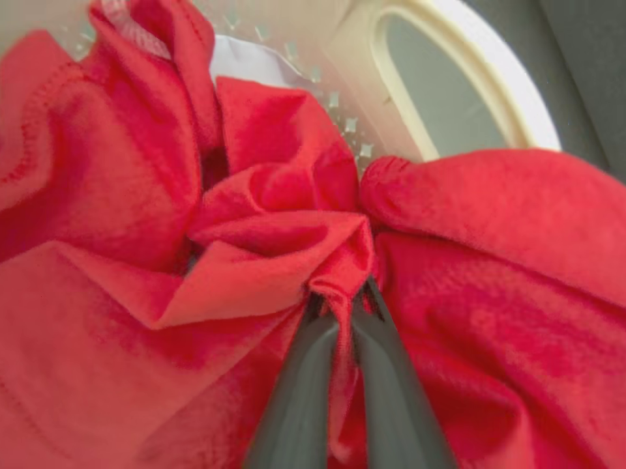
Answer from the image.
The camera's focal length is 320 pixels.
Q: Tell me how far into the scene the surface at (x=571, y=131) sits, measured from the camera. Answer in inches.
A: It's 10.2 inches away.
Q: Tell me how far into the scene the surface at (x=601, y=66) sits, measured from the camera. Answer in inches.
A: It's 8.0 inches away.
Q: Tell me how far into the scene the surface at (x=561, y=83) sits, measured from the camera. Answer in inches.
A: It's 9.6 inches away.
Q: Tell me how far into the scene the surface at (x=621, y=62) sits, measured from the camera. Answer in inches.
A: It's 7.5 inches away.
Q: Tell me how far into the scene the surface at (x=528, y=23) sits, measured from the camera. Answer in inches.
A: It's 9.5 inches away.
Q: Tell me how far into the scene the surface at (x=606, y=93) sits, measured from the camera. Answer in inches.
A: It's 8.3 inches away.
